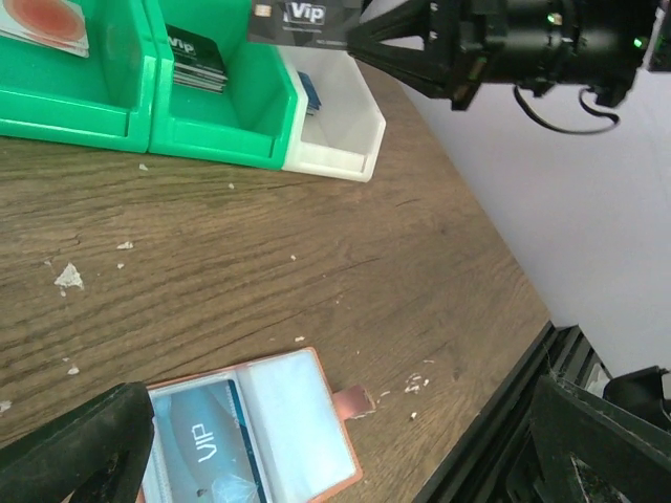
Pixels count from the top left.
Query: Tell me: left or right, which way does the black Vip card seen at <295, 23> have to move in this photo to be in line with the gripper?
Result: right
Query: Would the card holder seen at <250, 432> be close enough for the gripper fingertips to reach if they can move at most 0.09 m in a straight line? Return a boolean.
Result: false
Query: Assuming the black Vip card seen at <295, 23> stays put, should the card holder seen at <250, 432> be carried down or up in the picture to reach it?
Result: up
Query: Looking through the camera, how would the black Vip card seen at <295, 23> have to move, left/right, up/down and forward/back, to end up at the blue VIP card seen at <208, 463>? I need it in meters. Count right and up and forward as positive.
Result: [-0.045, -0.291, -0.059]
